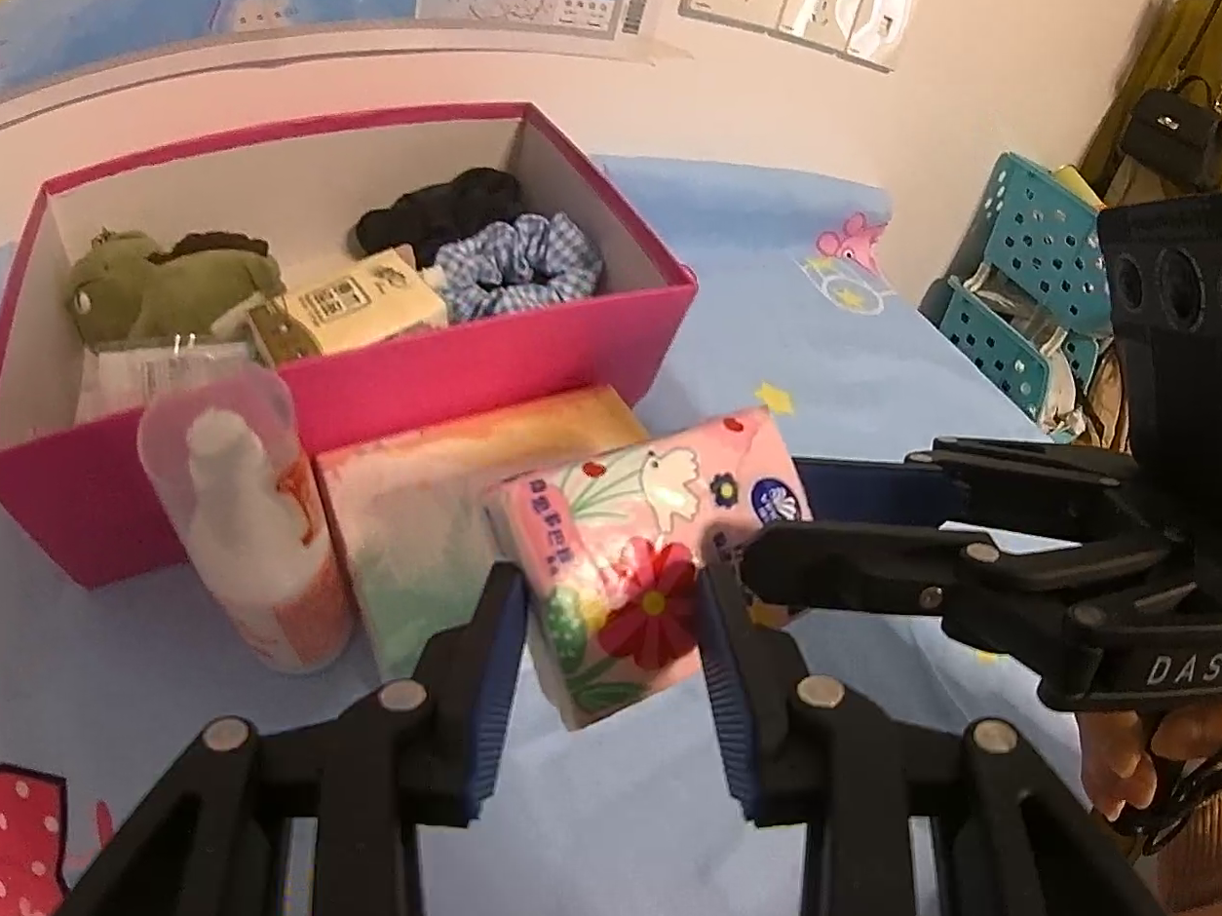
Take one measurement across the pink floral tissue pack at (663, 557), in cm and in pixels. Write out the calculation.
Real size ≈ 4.9 cm
Edges: (630, 446), (694, 660)
Size in the image = √((694 - 630)² + (660 - 446)²) = 223 px
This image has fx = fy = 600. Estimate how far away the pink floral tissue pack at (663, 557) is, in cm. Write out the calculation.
Depth = focal length × real size / size in the image = 600 × 4.9 / 223 = 13.2 cm
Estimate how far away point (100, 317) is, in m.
0.205
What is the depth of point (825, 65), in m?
0.418
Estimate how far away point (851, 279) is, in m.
0.497
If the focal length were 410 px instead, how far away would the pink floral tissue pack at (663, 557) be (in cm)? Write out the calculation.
Depth = focal length × real size / size in the image = 410 × 4.9 / 223 = 9.0 cm
